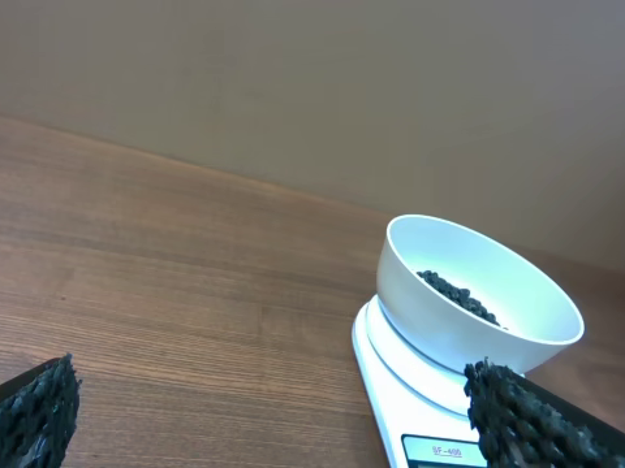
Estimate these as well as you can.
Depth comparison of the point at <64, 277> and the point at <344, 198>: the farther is the point at <344, 198>.
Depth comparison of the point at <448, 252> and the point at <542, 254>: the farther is the point at <542, 254>.
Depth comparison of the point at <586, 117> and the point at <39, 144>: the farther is the point at <586, 117>.
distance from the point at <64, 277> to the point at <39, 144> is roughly 9.9 in
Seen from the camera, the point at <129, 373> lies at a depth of 10.8 in.
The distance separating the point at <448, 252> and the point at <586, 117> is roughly 15.6 in.
